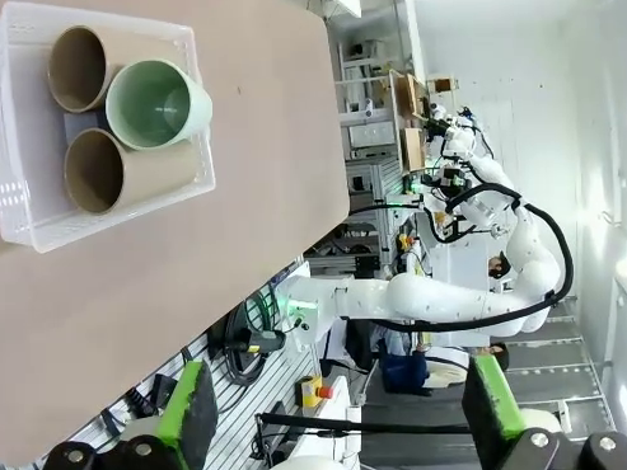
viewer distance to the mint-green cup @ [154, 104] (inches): 17.8
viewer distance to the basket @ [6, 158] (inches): 13.5
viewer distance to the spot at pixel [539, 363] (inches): 160.9
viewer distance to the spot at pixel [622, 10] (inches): 102.2
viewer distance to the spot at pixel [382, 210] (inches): 104.4
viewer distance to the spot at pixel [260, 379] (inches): 43.0
